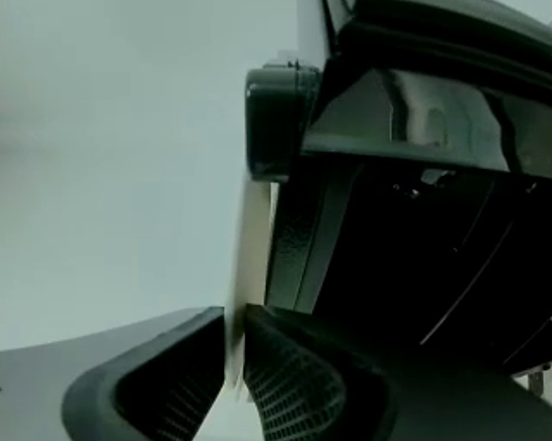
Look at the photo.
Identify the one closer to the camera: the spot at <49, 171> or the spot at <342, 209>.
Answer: Pretty sure it's the spot at <342, 209>.
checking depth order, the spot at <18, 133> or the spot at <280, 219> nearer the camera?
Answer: The spot at <280, 219> is the nearer one.
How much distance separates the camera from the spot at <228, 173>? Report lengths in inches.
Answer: I'd estimate 34.6 in.
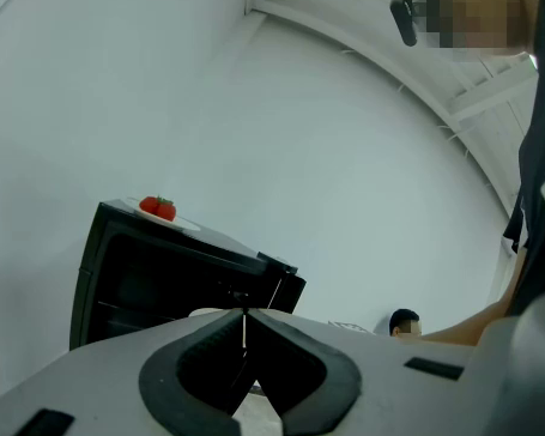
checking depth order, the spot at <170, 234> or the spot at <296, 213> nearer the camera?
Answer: The spot at <170, 234> is the nearer one.
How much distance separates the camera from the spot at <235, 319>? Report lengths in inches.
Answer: I'd estimate 3.7 in.
